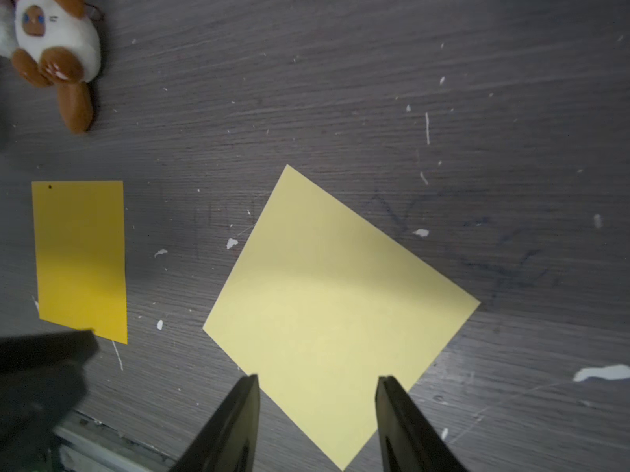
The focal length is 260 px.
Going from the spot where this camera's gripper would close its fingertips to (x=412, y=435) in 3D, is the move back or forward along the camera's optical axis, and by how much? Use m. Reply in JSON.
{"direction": "back", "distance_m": 0.032}

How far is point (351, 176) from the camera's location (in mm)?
169

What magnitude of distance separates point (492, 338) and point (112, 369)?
13.06 inches

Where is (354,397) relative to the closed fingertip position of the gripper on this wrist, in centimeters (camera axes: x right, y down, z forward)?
(2.3, 5.0, 8.1)

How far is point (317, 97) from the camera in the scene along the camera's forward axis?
17.4cm

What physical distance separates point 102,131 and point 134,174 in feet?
0.18

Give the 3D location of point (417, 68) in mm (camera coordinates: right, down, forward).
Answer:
(59, -90, 151)

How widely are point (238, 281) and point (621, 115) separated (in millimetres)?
236

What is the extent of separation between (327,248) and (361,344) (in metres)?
0.06

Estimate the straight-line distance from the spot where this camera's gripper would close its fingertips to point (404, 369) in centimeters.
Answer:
9.0

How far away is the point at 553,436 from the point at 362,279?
125 millimetres

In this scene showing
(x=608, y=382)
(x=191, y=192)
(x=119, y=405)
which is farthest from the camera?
(x=119, y=405)

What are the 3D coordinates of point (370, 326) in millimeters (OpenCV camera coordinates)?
(36, 55, 169)

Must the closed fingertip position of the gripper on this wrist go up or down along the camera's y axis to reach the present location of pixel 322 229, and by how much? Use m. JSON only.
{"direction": "up", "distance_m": 0.056}

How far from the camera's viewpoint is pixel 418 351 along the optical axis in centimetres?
15.9

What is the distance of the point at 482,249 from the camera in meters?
0.14

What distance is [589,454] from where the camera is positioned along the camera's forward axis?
0.13 meters

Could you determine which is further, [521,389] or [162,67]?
[162,67]

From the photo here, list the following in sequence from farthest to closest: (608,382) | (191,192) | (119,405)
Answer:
(119,405) → (191,192) → (608,382)

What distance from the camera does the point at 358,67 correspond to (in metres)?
0.16

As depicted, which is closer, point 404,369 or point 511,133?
point 511,133

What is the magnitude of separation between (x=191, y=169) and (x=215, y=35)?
9.4 cm

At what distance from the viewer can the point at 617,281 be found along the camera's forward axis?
0.402ft

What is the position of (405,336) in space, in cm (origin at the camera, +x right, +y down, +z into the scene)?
(5.6, 5.8, 16.1)

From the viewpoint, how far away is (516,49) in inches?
5.24

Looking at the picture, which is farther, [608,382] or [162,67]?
[162,67]

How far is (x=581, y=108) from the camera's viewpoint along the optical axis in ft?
0.41
